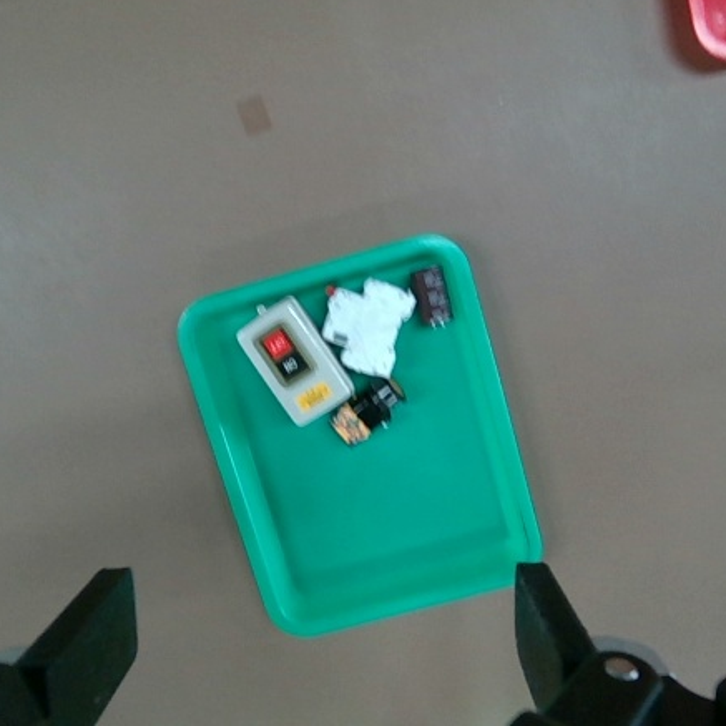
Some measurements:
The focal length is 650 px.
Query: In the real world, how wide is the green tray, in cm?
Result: 26.1cm
